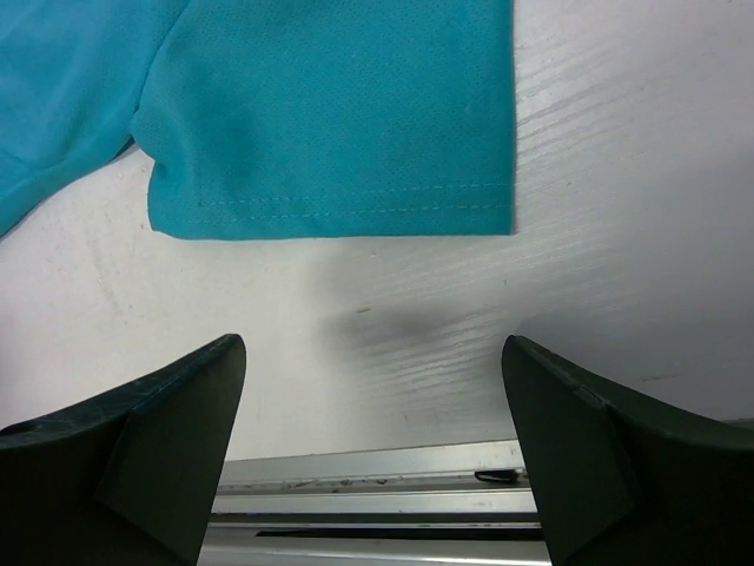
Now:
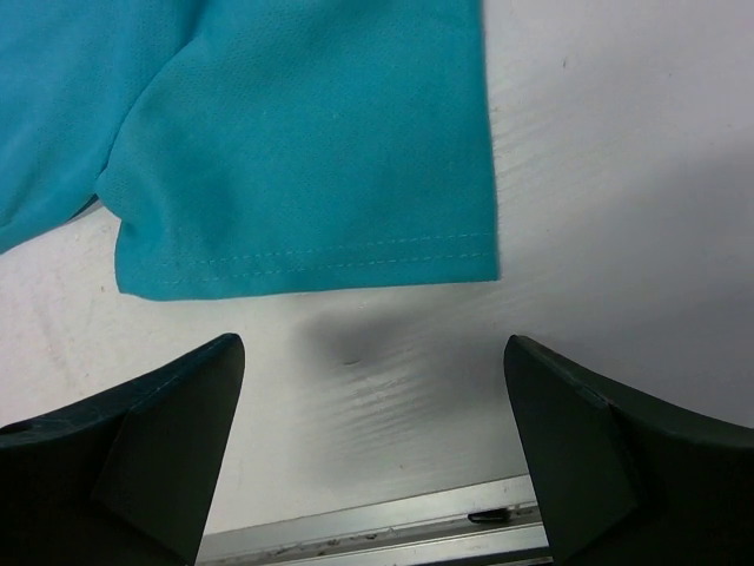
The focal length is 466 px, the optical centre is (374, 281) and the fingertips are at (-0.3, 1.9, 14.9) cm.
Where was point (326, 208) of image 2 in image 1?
[341, 153]
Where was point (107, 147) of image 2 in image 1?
[139, 88]
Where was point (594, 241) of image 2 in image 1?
[621, 197]
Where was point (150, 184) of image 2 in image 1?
[176, 125]
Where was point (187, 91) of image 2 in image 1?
[212, 29]
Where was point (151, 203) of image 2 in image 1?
[177, 143]
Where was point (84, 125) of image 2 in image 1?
[121, 64]
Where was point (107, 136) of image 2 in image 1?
[140, 76]
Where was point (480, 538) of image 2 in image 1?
[484, 496]
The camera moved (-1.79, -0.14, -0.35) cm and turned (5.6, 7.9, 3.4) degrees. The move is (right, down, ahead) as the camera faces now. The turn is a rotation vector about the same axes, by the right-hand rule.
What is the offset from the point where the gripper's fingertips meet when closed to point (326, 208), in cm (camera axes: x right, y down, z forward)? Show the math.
Same point in image 1: (341, 153)
Lens distortion: small
With the camera's turn undone = (341, 153) rotated by (-5.6, -7.9, -3.4) degrees = (271, 203)
Disparity in x = 271 - 326 = -55 px
Pixels from centre = 271 - 374 = -103 px
Depth = (focal length * move right - pixels from centre * move ahead) / disparity = (466 * (-1.79) - (-103) * (-0.35)) / (-55) = (-834.14 - 36.05) / (-55) = -870.19 / (-55) = 15.8 cm
Right of the camera = (x - centre x) * depth / focal length = (326 - 374) * 15.8 / 466 = -1.6 cm
Down from the camera = (y - centre y) * depth / focal length = (208 - 281) * 15.8 / 466 = -2.5 cm
Offset = (right, down, depth) - fingertips = (-1.6, -2.5, 15.8) - (-0.3, 1.9, 14.9) = (-1.3, -4.4, 0.9) cm
Between the fingers? no
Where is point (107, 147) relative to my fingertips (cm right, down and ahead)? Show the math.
Same point in image 1: (139, 88)
Lens distortion: small
With the camera's turn undone = (139, 88) rotated by (-5.6, -7.9, -3.4) degrees = (51, 142)
Disparity in x = 51 - 107 = -56 px
Pixels from centre = 51 - 374 = -323 px
Depth = (focal length * move right - pixels from centre * move ahead) / disparity = (466 * (-1.79) - (-323) * (-0.35)) / (-56) = (-834.14 - 113.05) / (-56) = -947.19 / (-56) = 16.9 cm
Right of the camera = (x - centre x) * depth / focal length = (107 - 374) * 16.9 / 466 = -9.7 cm
Down from the camera = (y - centre y) * depth / focal length = (147 - 281) * 16.9 / 466 = -4.9 cm
Offset = (right, down, depth) - fingertips = (-9.7, -4.9, 16.9) - (-0.3, 1.9, 14.9) = (-9.4, -6.8, 2.0) cm
Between the fingers? no
